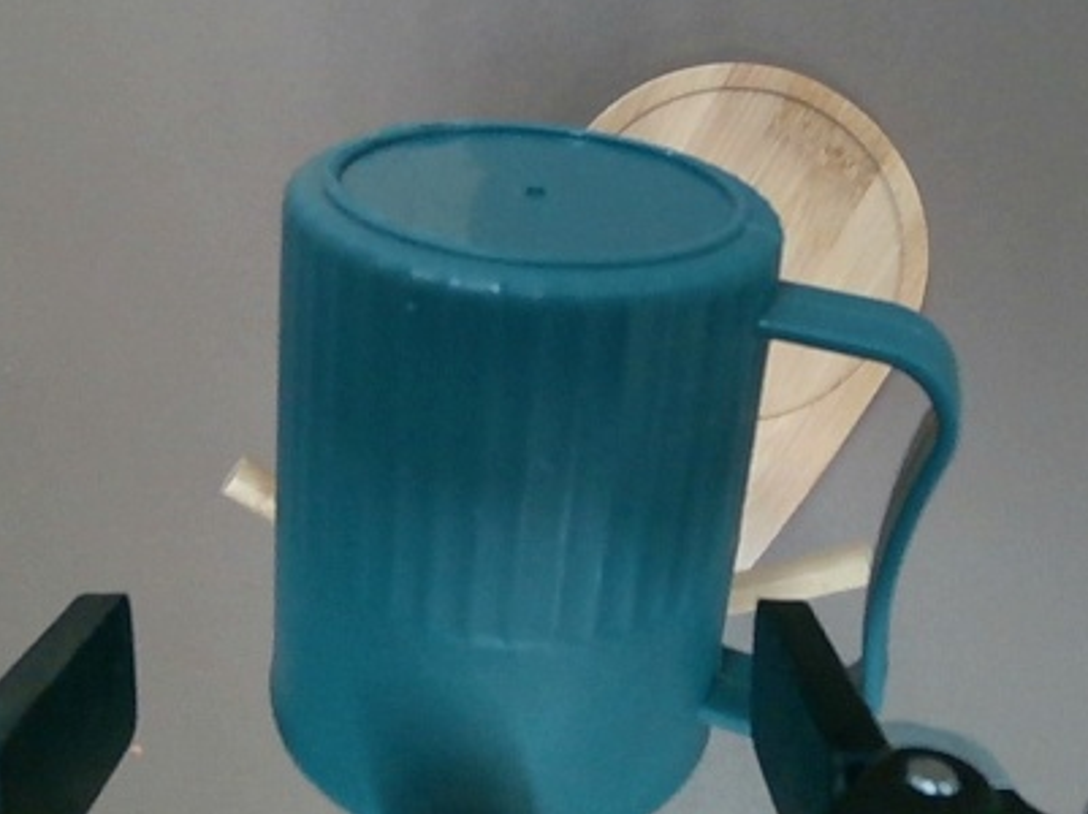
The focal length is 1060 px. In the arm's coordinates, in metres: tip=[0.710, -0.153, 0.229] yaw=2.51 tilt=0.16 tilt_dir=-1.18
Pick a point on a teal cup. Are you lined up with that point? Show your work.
Teal cup: at (533, 313)
Spot straight below the gripper: (441, 661)
Gap right in the image ≈ 0.019 m
Gap up in the image ≈ 0.056 m
Image right, in the arm's axes = (cos(yaw), sin(yaw)) = (cos(2.51), sin(2.51)) = (-0.807, 0.590)
Image up, in the arm's axes = (-sin(yaw), cos(yaw)) = (-0.590, -0.807)
Move = gap right * image right + gap up * image up = 0.019 * (-0.807, 0.590) + 0.056 * (-0.590, -0.807) = (-0.048, -0.034) m
Goal = tip + move = (0.710, -0.153) + (-0.048, -0.034) = (0.662, -0.187) m
Length of the move = sqrt((-0.048)^2 + (-0.034)^2) = 0.059 m
Lined up (within 0.02 m)? 0.059 >= 0.02, so no
